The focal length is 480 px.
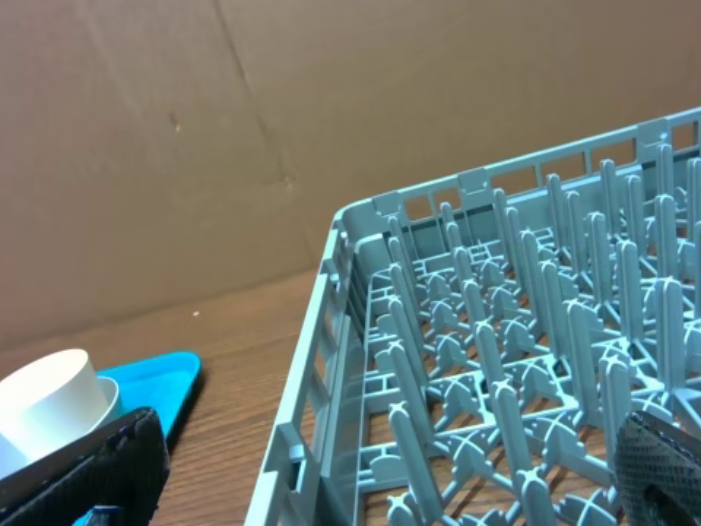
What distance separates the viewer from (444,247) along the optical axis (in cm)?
52.8

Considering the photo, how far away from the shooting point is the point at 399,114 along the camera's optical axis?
1.820ft

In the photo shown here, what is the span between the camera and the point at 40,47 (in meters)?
0.554

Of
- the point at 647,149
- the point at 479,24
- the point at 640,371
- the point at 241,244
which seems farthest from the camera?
the point at 241,244

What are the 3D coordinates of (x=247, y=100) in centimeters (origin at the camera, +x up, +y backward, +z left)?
(19.0, -56.1, 11.8)

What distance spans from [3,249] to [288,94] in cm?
45.7

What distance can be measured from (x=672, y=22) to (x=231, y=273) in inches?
24.16

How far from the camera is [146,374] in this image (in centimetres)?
52.5

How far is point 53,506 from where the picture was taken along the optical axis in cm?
6.9

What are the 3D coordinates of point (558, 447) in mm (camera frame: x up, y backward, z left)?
(-108, -267, -122)

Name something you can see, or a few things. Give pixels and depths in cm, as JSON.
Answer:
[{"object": "cup", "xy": [44, 402], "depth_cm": 37.1}, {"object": "dish rack", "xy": [584, 351], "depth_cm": 27.5}]

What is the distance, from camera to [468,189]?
0.501 metres

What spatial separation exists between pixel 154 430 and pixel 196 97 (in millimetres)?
540

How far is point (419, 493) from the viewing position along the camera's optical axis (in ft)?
0.845

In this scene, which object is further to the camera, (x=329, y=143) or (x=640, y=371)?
(x=329, y=143)

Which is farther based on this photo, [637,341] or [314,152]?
[314,152]

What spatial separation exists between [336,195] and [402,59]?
7.07 inches

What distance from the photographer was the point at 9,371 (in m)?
0.682
